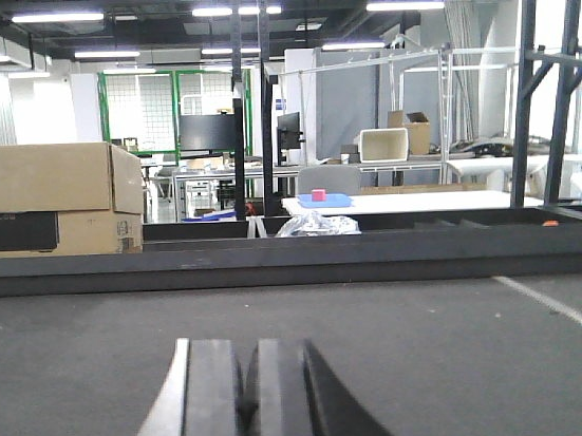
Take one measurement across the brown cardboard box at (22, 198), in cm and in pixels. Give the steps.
Actual size ≈ 21.6 cm
Edge pixels: (21, 146), (25, 256)
Size in the image = √((25 − 21)² + (256 − 146)²) = 110 px
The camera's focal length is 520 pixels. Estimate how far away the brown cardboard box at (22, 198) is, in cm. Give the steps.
Depth = focal length × actual size ÷ size in the image = 520 × 21.6 ÷ 110 = 102.1 cm
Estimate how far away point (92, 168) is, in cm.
103.9
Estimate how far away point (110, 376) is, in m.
0.651
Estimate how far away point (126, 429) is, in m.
0.530
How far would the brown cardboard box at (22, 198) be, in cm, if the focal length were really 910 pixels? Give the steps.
Depth = focal length × actual size ÷ size in the image = 910 × 21.6 ÷ 110 = 178.7 cm
